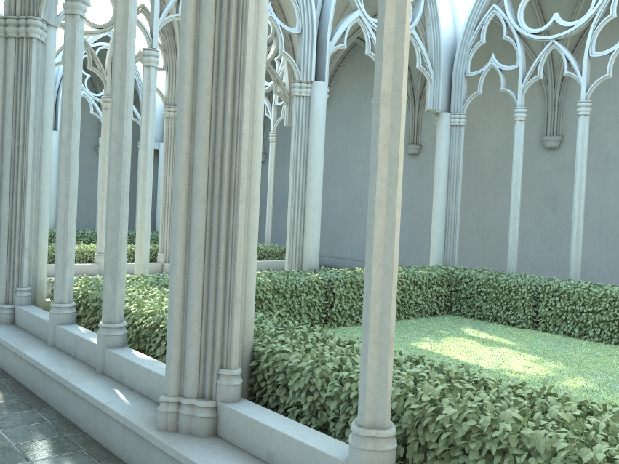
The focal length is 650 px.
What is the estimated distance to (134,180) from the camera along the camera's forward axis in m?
27.3

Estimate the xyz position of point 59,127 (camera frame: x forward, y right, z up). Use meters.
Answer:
(21.09, -8.10, 3.38)

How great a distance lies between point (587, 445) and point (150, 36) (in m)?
7.83

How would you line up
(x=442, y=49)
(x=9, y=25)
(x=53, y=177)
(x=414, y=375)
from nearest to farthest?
(x=414, y=375) → (x=9, y=25) → (x=442, y=49) → (x=53, y=177)

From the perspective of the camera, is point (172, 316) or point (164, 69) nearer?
point (172, 316)

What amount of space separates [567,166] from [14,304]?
13.0m

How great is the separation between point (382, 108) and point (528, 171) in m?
14.5

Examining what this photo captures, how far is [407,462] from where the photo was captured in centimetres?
372

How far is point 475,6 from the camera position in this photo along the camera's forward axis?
12.9 metres

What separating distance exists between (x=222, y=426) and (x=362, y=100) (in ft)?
59.7

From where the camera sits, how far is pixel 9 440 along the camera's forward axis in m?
5.11

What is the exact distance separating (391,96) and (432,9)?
1037 centimetres

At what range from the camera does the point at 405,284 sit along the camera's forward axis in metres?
11.2

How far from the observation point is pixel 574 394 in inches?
270

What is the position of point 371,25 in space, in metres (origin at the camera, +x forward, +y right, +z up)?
(11.71, 1.13, 3.77)

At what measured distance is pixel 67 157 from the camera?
22.3ft

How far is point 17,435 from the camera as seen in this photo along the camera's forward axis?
206 inches

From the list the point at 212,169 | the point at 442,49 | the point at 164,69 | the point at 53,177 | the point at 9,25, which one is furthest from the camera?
the point at 53,177

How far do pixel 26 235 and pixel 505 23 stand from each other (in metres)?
9.55

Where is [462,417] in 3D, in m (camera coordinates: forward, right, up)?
(3.36, 0.80, -0.97)

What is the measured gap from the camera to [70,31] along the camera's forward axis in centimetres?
676

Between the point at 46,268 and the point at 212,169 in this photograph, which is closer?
the point at 212,169

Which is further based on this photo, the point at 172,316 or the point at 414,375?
the point at 172,316
